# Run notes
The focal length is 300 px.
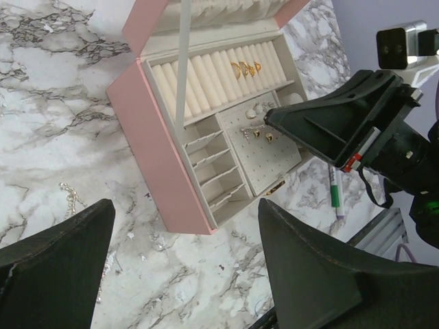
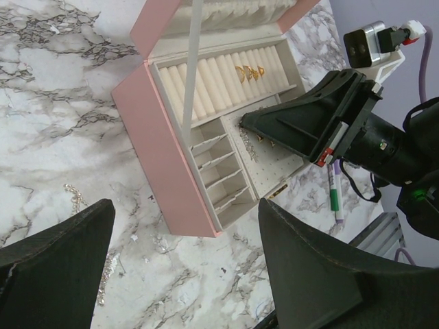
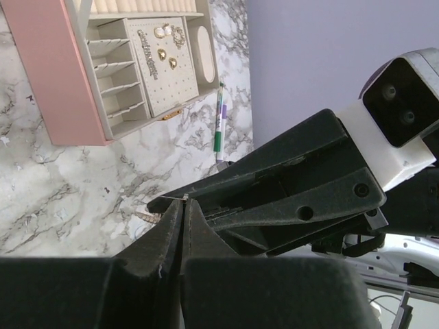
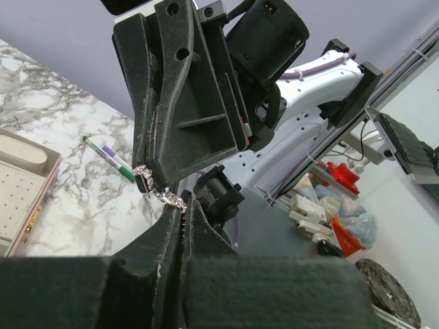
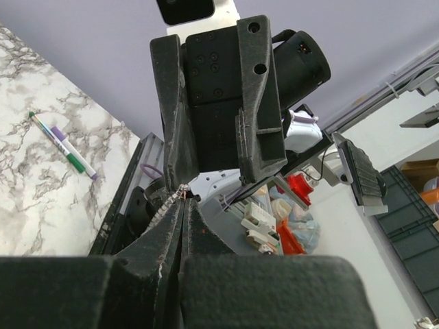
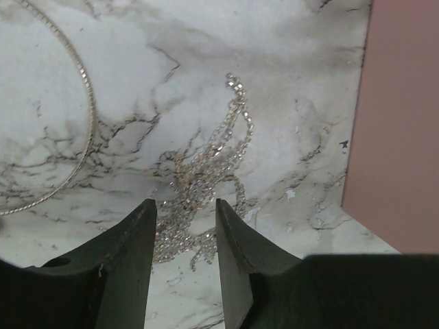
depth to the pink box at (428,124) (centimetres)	14.4
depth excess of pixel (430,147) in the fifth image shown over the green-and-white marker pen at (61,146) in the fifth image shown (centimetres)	208.4
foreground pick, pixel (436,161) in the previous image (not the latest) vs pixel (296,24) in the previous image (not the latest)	pixel (296,24) in the previous image (not the latest)
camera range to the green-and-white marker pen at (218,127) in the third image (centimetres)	61.4
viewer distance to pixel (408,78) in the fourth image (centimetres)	71.1
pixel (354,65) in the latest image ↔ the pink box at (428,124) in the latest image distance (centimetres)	5.3
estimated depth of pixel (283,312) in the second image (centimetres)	10.9
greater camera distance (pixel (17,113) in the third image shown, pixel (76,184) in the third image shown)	pixel (76,184) in the third image shown
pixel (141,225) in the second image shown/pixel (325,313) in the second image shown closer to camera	pixel (325,313) in the second image shown
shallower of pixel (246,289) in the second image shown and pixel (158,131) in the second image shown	pixel (158,131) in the second image shown
